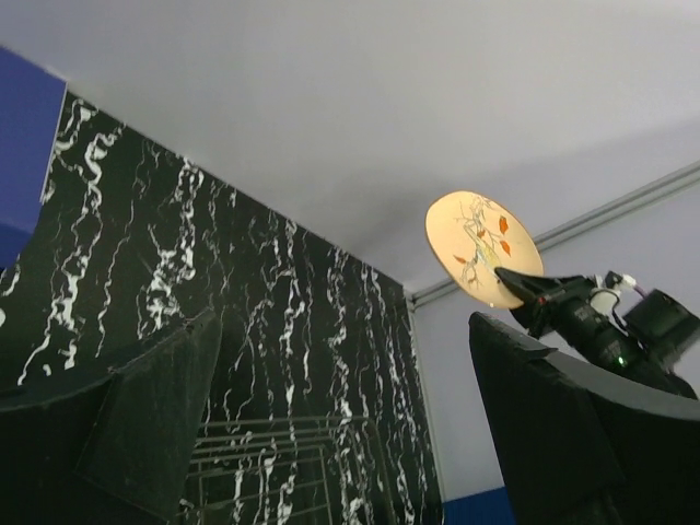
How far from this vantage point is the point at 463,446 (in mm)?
921

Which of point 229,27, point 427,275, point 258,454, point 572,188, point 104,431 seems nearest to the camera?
point 104,431

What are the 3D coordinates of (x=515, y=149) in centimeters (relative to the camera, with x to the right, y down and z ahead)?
(28.5, -20.4, 73.7)

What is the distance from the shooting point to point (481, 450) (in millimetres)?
893

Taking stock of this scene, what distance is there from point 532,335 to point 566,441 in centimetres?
54.4

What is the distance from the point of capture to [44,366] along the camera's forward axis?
414 millimetres

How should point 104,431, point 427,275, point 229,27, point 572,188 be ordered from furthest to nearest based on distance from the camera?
1. point 427,275
2. point 572,188
3. point 229,27
4. point 104,431

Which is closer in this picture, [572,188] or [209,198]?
[209,198]

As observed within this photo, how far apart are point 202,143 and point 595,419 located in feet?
2.260

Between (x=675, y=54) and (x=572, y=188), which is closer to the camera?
(x=675, y=54)

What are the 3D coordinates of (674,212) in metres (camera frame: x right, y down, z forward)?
(0.627, -0.105, 0.819)

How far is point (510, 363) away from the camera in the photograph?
112 mm

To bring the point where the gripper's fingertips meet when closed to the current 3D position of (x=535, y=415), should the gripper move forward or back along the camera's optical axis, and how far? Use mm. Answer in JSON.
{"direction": "back", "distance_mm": 51}

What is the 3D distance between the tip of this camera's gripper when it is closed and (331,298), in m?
0.680

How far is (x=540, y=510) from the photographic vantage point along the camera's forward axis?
0.095 m

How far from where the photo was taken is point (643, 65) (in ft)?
2.043

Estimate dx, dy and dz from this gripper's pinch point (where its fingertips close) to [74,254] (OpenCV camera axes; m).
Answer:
(-0.315, -0.033, 0.335)

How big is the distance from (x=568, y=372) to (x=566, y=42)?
0.641 metres

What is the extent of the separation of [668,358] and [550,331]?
137mm

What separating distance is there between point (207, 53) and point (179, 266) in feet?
0.930

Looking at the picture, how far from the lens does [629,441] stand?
2.58 inches

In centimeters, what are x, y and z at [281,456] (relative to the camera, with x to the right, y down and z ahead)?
(-9.6, 26.0, 58.1)

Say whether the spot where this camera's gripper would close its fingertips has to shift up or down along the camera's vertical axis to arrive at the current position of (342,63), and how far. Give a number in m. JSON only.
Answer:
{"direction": "up", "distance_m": 0.294}

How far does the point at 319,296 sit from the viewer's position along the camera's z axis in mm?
801

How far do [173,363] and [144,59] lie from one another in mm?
571

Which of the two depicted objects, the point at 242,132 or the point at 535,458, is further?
the point at 242,132

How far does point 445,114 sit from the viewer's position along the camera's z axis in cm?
66.1
